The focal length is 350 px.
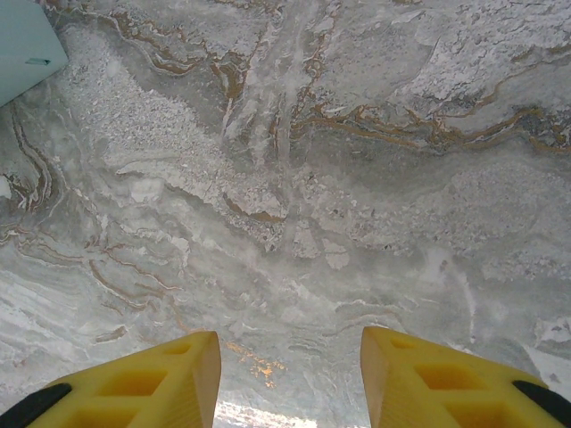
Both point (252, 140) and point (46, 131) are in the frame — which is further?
point (46, 131)

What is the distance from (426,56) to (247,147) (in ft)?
0.340

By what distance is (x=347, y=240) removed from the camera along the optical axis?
6.88 inches

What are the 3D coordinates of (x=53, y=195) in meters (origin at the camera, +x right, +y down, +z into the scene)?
(-0.163, -0.013, 0.242)

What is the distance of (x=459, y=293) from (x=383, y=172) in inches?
2.61

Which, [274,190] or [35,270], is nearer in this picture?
[274,190]

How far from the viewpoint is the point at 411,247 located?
0.165 metres

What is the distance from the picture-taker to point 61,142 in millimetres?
245

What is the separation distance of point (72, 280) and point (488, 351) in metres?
0.243

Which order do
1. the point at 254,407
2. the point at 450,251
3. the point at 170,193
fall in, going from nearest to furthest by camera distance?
the point at 450,251
the point at 254,407
the point at 170,193

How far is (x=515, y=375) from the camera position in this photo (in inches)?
2.53

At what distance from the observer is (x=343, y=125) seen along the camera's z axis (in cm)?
18.2

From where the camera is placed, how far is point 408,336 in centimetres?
8.4

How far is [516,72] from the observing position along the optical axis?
0.520 feet

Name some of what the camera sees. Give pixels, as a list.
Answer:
- box [26, 43]

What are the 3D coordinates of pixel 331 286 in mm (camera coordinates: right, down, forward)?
(22, 36, 175)

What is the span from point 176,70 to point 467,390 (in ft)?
0.738

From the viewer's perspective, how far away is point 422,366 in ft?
0.231
